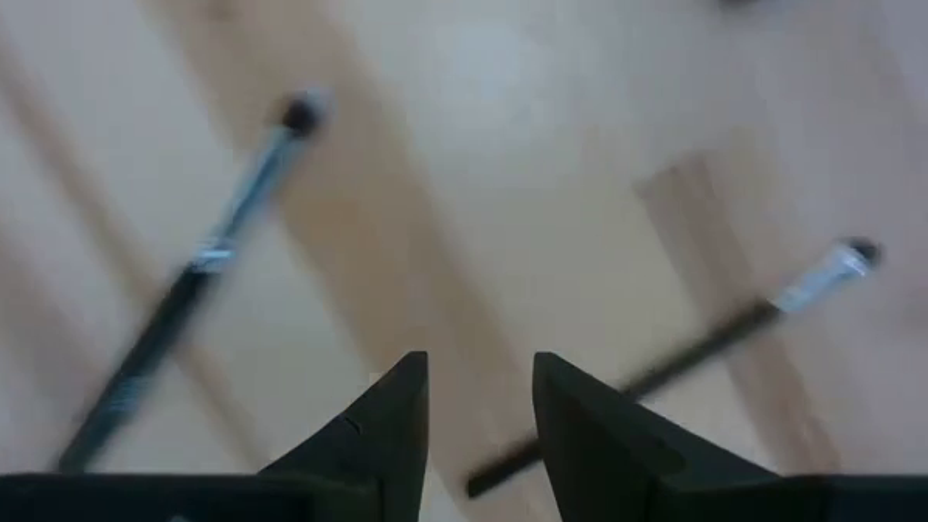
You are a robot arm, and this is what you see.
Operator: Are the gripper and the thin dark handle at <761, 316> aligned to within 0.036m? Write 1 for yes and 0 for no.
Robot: 0
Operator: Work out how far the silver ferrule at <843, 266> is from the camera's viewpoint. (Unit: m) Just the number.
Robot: 0.15
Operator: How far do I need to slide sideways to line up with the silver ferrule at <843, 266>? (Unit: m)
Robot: right 0.11
